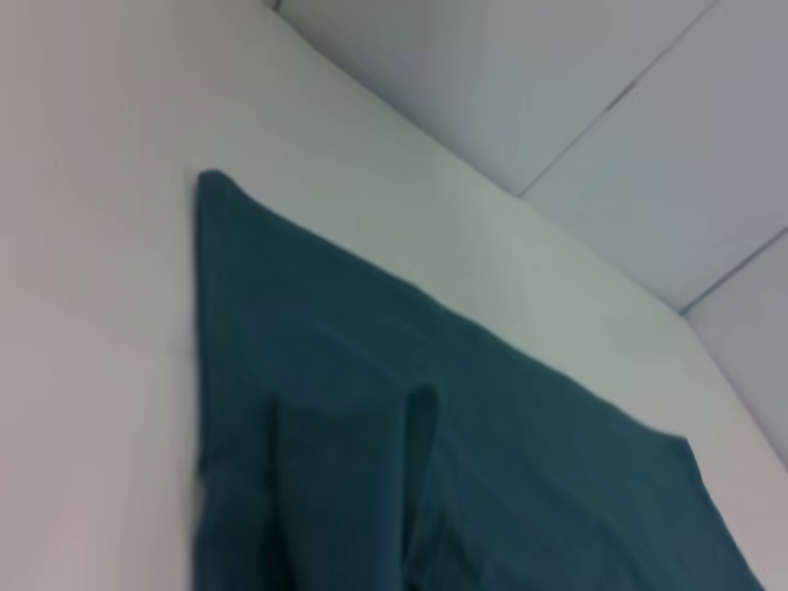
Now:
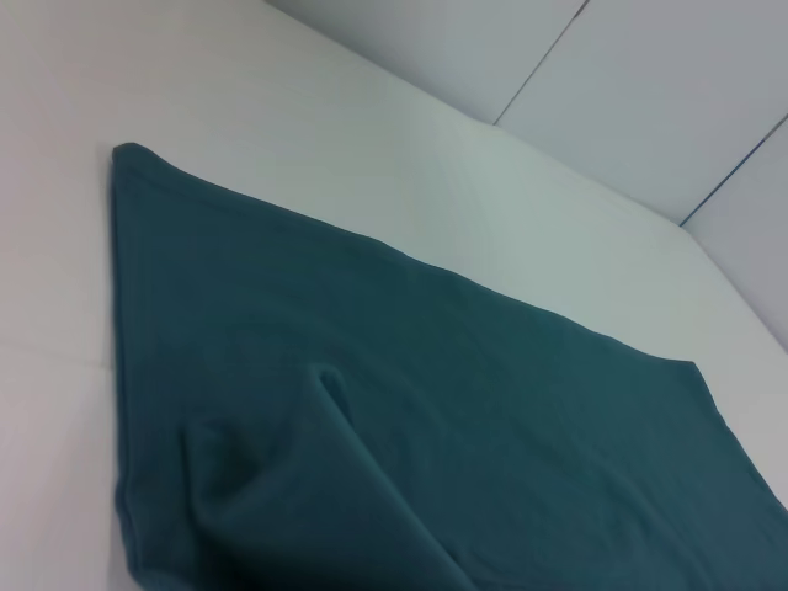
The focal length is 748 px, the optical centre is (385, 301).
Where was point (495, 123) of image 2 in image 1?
[520, 196]
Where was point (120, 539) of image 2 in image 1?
[200, 502]
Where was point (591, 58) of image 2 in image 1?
[615, 148]
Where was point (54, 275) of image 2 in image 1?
[153, 273]
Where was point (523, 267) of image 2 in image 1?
[538, 329]
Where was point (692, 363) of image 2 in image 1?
[685, 440]
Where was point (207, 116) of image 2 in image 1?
[276, 155]
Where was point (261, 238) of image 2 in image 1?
[318, 268]
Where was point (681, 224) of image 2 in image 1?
[681, 313]
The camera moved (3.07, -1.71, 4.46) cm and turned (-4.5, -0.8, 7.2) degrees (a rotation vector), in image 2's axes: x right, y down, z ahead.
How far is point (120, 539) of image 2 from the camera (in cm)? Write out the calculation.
In image 1: (200, 502)
Lens distortion: small
With the camera's turn undone = (200, 502) rotated by (4.5, 0.8, -7.2) degrees = (237, 460)
Parallax in x = 237 - 120 = 117 px
Pixels from centre = 237 - 385 = -148 px
Depth = (focal length * move right - pixels from centre * move ahead) / parallax = (748 * 3.07 - (-148) * 4.46) / 117 = (2296.36 - (-660.08)) / 117 = 2956.44 / 117 = 25.3 cm
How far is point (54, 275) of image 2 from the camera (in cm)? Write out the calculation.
In image 1: (153, 273)
Lens distortion: small
With the camera's turn undone = (153, 273) rotated by (4.5, 0.8, -7.2) degrees = (158, 243)
Parallax in x = 158 - 54 = 104 px
Pixels from centre = 158 - 385 = -227 px
Depth = (focal length * move right - pixels from centre * move ahead) / parallax = (748 * 3.07 - (-227) * 4.46) / 104 = (2296.36 - (-1012.42)) / 104 = 3308.78 / 104 = 31.8 cm
